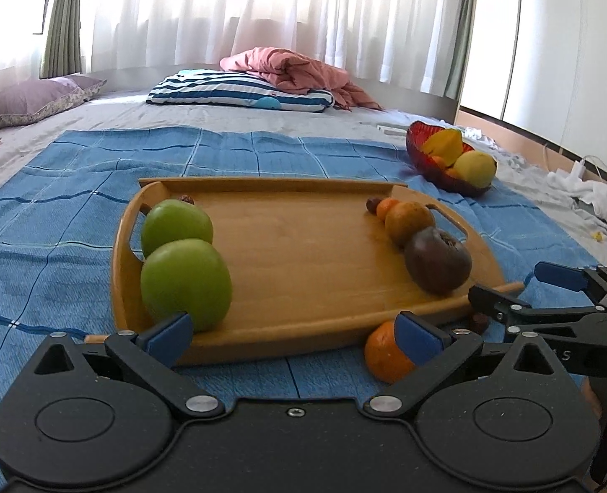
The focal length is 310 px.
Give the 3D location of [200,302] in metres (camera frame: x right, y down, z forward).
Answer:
(-0.058, 0.031, 0.167)

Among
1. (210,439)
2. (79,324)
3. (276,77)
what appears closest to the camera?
(210,439)

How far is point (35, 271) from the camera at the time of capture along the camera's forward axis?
0.207m

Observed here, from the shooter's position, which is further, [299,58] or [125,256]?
[299,58]

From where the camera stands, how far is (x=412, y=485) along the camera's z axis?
38 millimetres

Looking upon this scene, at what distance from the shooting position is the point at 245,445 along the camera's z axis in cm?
4.9

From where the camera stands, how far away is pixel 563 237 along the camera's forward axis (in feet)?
1.481

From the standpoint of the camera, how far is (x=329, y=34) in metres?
1.399

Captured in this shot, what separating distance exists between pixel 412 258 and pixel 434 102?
1.865 m

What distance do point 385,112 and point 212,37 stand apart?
96.5 cm

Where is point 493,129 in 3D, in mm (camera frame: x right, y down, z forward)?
(986, -593, 1318)

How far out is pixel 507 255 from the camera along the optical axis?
1.145ft

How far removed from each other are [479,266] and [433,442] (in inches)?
11.73

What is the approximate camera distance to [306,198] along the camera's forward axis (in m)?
0.392

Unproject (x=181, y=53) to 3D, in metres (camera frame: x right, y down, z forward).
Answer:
(-0.623, -0.987, 1.293)

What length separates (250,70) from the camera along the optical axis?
1.096 meters

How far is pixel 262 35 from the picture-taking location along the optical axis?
135.1 centimetres

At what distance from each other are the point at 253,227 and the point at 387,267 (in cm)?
13.9

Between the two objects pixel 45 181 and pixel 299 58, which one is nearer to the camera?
pixel 45 181

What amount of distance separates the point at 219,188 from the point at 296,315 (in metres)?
0.213

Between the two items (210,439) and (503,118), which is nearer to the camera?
(210,439)

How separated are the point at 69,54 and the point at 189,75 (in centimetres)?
74.8

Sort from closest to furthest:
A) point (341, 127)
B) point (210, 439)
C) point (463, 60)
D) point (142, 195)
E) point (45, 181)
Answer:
point (210, 439), point (142, 195), point (45, 181), point (341, 127), point (463, 60)
